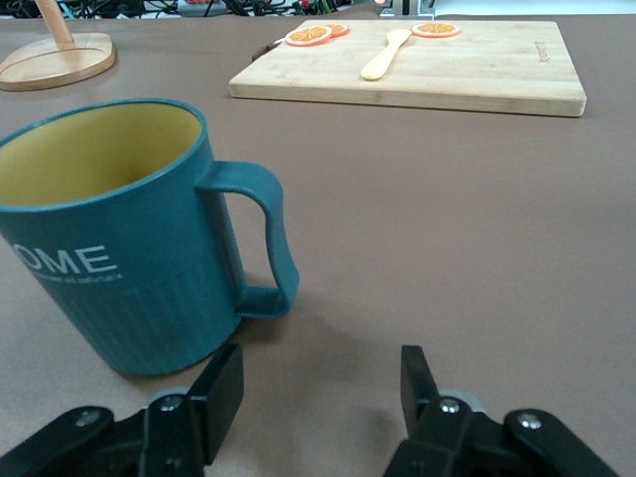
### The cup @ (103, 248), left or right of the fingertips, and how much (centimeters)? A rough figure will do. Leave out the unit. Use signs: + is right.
-7

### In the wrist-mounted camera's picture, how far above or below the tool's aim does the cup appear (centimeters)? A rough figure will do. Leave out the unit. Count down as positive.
-6

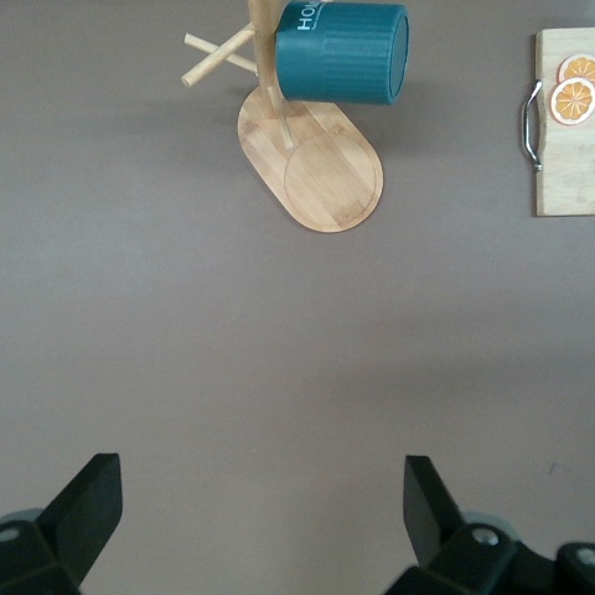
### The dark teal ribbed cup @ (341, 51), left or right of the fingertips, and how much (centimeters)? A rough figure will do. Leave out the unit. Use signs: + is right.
+5

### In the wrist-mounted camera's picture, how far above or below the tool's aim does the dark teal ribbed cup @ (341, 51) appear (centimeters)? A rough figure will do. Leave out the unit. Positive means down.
-25

